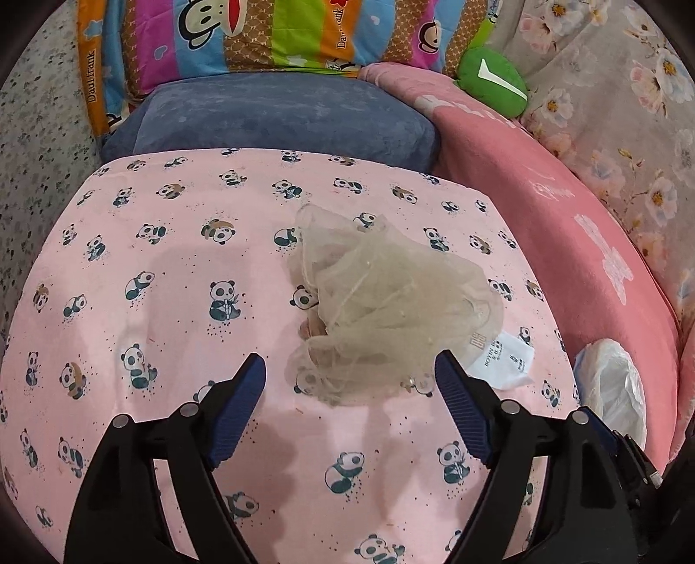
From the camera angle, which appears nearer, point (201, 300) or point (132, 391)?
point (132, 391)

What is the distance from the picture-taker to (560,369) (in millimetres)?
234

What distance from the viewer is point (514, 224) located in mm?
474

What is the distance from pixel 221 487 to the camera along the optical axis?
0.391 feet

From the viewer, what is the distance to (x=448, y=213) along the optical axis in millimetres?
335

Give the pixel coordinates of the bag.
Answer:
(613,391)

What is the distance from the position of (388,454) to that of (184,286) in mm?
204

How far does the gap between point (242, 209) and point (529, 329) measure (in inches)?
13.55

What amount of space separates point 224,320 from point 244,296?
2.6 cm

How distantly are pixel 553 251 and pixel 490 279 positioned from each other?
265 mm

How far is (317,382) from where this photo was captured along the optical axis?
177mm

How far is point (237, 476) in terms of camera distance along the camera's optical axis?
127mm

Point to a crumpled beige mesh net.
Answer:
(391, 300)

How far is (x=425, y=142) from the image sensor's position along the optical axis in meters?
0.616

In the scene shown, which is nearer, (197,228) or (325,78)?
(197,228)

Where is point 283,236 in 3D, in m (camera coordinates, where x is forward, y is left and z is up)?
(0.243, 0.061, 0.042)

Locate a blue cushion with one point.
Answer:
[282, 117]

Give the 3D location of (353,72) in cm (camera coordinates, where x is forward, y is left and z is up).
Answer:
(73.6, -1.7, 74.3)

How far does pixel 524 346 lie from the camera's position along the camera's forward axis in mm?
224

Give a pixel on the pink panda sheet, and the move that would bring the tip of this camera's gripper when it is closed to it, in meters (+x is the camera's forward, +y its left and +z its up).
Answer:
(174, 304), offset (0.050, 0.139, 0.017)
